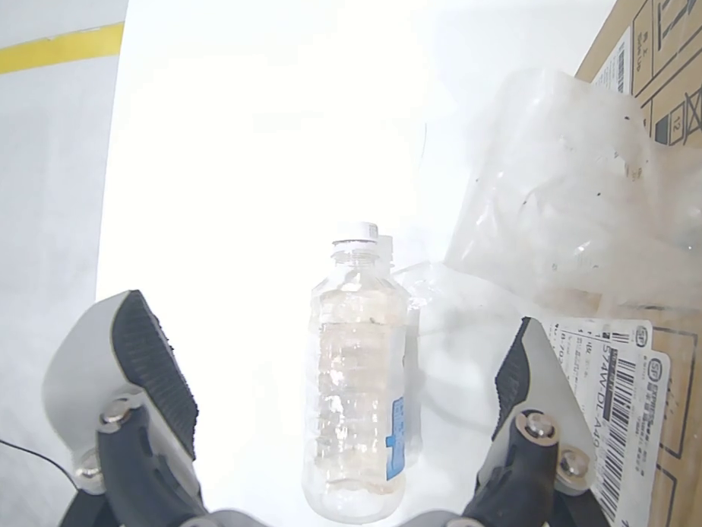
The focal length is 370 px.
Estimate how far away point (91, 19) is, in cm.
105.2
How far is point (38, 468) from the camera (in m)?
1.15
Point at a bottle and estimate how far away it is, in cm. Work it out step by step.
Location: (358, 326)
Endpoints: (353, 522), (357, 223)
Size in the image = √((357 − 353)² + (522 − 223)²) = 299 px
Real size ≈ 18.5 cm
Distance = focal length × real size / size in the image = 370 × 18.5 / 299 = 22.9 cm
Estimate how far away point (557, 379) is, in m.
0.10
